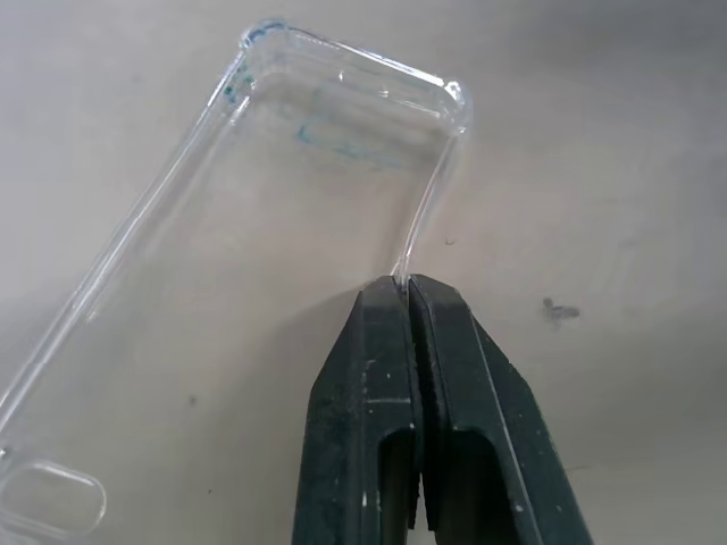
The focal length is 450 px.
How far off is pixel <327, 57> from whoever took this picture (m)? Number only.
0.119
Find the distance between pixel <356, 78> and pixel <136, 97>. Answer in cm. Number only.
5.8
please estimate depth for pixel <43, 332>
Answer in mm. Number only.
95
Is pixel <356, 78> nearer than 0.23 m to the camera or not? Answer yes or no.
yes
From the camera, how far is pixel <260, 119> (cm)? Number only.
11.5
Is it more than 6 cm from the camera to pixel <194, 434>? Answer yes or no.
yes
